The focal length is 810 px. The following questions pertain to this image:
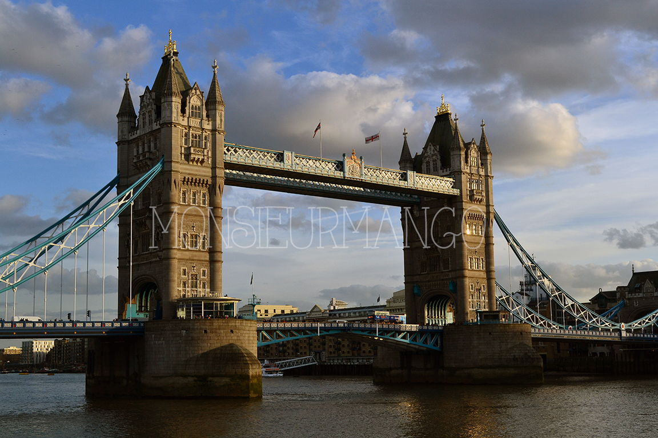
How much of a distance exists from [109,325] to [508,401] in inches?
1325

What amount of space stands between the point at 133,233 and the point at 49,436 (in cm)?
3232

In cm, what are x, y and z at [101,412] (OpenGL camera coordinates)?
(-1675, -1426, -5947)

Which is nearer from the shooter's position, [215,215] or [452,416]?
[452,416]

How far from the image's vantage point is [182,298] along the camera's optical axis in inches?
2808

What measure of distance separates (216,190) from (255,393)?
19544 millimetres

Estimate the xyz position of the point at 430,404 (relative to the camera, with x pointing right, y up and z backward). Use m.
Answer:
(8.23, -15.04, -65.44)

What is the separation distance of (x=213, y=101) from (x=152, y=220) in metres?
12.7

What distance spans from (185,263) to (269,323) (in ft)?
33.7

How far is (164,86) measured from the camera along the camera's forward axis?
76750 mm

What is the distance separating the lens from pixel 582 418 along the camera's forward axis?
5522 cm

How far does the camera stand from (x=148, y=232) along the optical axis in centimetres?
7606

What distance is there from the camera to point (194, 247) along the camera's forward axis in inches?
2928

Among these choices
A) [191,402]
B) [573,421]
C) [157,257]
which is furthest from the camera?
[157,257]

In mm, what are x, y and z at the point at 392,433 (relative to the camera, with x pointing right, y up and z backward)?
(3811, -12869, -48250)

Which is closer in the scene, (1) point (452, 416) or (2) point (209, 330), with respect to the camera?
(1) point (452, 416)

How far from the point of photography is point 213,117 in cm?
7669

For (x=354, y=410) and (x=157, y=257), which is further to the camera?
(x=157, y=257)

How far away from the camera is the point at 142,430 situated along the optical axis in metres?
48.4

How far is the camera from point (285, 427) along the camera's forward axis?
50781 mm

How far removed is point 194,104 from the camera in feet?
249

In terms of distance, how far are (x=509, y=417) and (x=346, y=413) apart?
12.1 metres

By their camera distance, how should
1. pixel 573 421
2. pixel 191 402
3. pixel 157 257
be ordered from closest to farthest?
pixel 573 421
pixel 191 402
pixel 157 257
